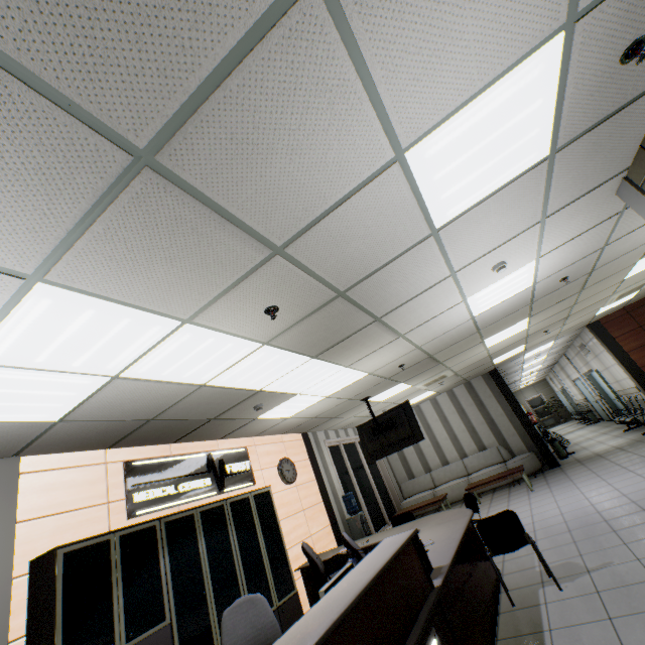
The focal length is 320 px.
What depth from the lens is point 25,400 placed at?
2775 millimetres

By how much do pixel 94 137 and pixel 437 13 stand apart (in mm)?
1565

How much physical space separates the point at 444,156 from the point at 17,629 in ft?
18.0

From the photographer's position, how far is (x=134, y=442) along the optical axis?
15.2ft

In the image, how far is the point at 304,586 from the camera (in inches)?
234

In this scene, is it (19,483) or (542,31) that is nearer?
(542,31)

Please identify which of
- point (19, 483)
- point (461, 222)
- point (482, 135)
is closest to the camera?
point (482, 135)

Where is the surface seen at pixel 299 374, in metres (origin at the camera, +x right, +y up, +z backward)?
(-0.33, -0.75, -4.66)

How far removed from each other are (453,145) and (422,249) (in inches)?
40.7

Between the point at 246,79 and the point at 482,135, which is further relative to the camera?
the point at 482,135

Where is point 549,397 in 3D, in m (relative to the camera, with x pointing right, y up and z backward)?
(17.42, -5.75, -24.72)

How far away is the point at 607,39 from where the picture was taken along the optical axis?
1.81 metres

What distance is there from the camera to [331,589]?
2.11 metres

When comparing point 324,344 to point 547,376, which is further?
point 547,376

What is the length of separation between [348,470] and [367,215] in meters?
9.22

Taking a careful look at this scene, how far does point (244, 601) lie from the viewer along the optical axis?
9.80ft

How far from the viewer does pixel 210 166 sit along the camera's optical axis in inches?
63.8

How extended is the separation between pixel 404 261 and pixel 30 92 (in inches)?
104

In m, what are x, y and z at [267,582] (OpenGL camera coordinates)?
(-0.82, -3.87, -4.80)

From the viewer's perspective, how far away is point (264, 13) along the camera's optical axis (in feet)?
3.98

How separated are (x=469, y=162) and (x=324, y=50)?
134cm

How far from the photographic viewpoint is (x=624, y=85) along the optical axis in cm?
215

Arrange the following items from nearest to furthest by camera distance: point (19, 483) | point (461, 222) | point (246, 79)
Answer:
point (246, 79) < point (461, 222) < point (19, 483)
